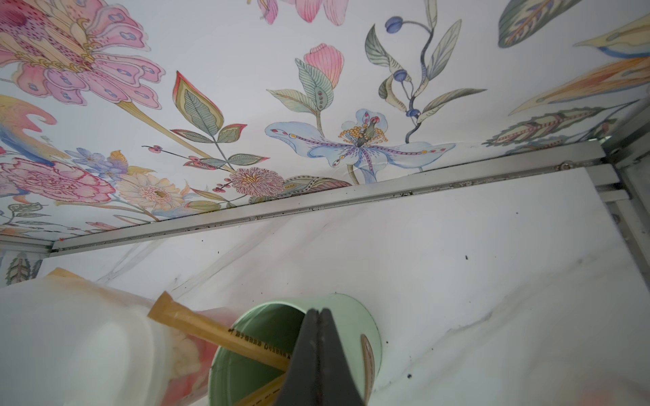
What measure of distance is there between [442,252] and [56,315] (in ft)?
1.13

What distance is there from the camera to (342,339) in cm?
17.0

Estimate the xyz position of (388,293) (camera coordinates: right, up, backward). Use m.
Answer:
(0.087, -0.113, -0.280)

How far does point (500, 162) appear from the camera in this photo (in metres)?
0.29

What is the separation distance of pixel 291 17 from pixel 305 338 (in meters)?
0.18

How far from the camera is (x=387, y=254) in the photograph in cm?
29.4

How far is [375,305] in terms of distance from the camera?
280mm

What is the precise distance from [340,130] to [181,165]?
0.23 meters

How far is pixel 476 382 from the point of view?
22.6 centimetres

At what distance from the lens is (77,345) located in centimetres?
14.9

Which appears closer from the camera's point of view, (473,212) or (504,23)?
(504,23)

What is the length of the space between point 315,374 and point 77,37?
260 mm

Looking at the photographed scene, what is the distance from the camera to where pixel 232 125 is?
10.24 inches

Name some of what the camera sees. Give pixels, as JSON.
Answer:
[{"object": "mint-green cup", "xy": [369, 316]}]

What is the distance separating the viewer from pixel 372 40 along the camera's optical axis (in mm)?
174

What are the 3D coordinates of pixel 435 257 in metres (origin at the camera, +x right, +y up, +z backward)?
(0.142, -0.070, -0.273)

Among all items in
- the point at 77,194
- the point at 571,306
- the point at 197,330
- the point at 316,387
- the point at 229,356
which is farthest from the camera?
the point at 77,194

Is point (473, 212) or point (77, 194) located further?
point (77, 194)
